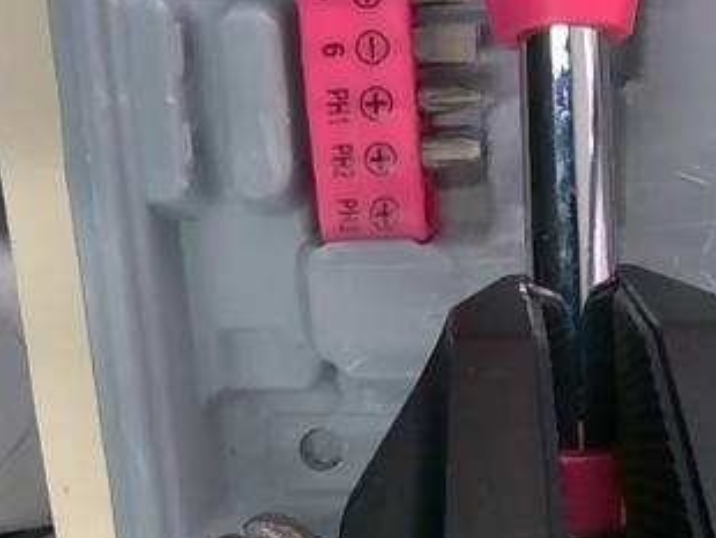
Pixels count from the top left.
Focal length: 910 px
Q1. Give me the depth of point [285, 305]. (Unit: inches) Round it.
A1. Close to 6 inches.

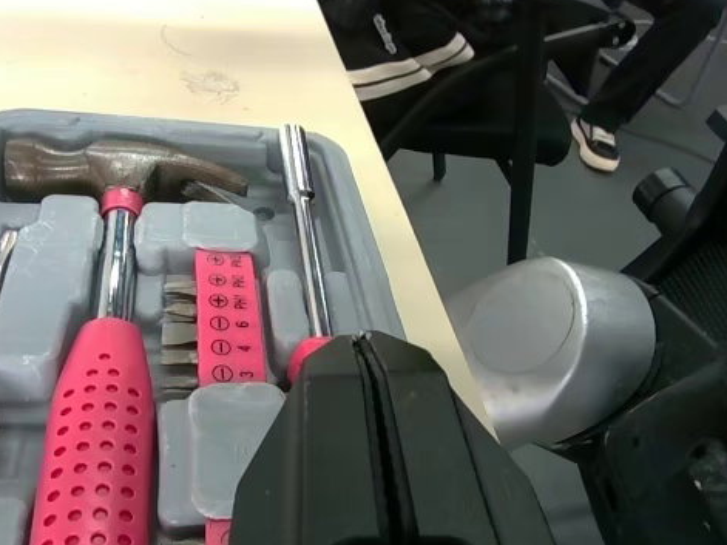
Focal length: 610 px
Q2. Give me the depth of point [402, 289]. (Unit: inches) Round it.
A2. Close to 8 inches.

